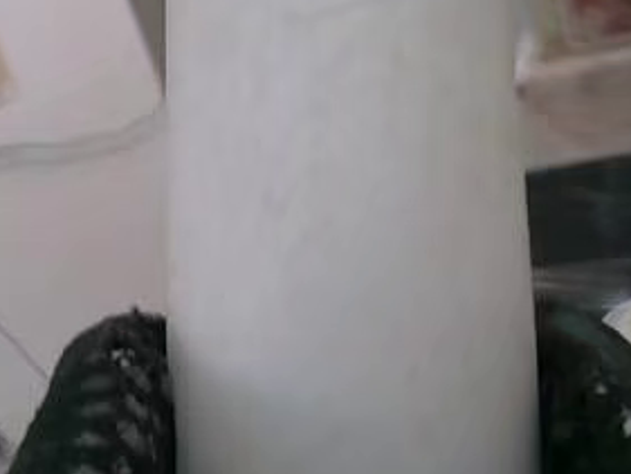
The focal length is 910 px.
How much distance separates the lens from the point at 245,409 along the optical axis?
76 millimetres

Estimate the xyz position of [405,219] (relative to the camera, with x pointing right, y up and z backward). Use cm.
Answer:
(0.7, 0.1, -7.5)

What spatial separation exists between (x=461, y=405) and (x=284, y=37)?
0.111 ft

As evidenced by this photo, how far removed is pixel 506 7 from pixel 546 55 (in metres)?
1.04

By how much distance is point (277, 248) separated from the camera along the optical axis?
0.08 meters

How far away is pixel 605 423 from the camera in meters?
0.07

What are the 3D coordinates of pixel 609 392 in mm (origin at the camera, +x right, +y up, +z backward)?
(24, -13, -75)

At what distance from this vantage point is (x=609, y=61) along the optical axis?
1.01 m

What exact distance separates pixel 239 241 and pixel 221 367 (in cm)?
1.1

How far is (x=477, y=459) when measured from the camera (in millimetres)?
76

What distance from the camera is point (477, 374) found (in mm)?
76

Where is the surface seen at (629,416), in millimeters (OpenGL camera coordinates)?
(25, -14, -72)

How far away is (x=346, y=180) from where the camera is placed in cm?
7.4

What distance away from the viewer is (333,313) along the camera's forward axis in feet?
0.24

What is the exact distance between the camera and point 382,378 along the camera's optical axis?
0.07 m

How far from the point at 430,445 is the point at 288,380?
13mm

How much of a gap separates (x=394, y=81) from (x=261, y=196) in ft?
0.05
